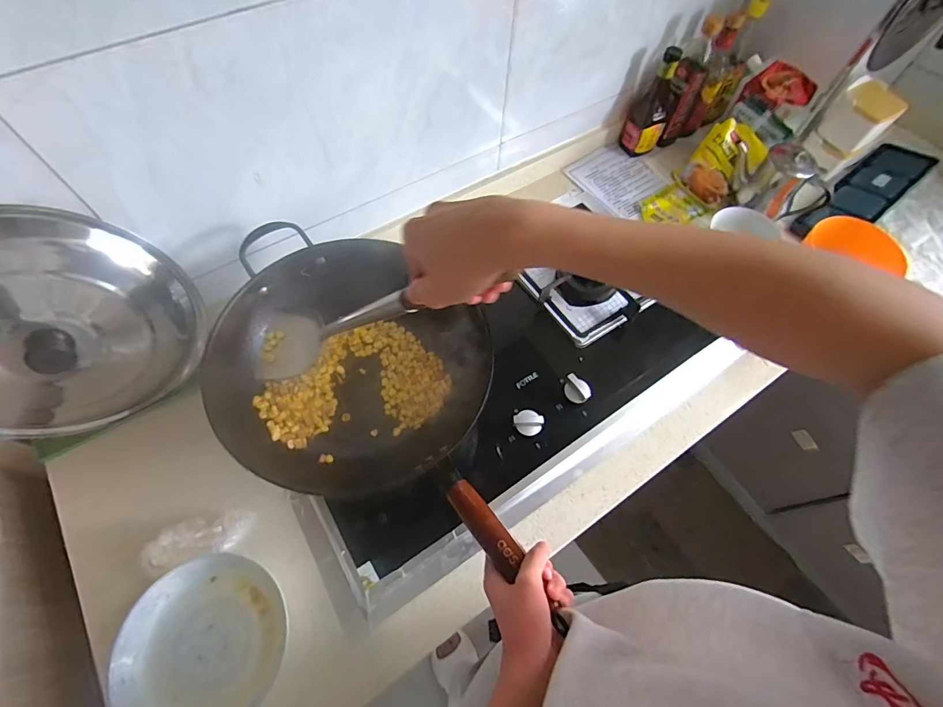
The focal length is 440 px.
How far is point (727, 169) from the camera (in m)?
0.873
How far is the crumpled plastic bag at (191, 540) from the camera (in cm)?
58.7
